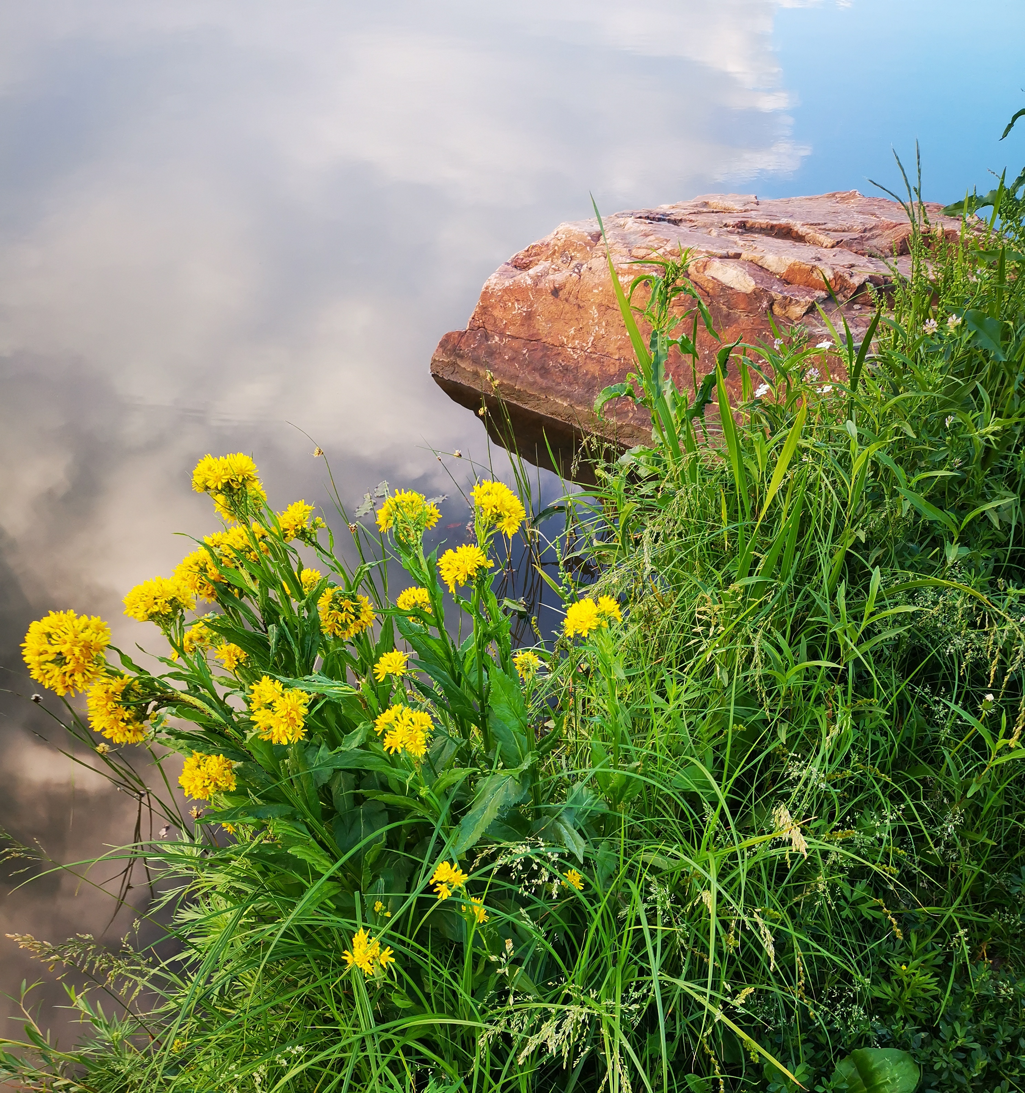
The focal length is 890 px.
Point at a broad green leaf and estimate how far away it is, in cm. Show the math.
Position in the image: (508, 719)
Edge pixels: (499, 670), (516, 766)
Size in pixels = sqrt((516 - 499)^2 + (766 - 670)^2) = 97 px
True size: about 7.4 cm
Distance from the camera = focal length * true size / size in pixels = 890 * 7.4 / 97 = 67.9 cm
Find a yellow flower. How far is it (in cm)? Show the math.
Position in the image: (65, 651)
Edge pixels: (29, 670), (109, 627)
Size in pixels = sqrt((109 - 29)^2 + (670 - 627)^2) = 91 px
True size: about 6.0 cm
Distance from the camera = focal length * true size / size in pixels = 890 * 6.0 / 91 = 58.7 cm
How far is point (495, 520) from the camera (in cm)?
69.8
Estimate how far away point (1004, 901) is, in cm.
76.3
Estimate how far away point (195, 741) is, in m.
0.65
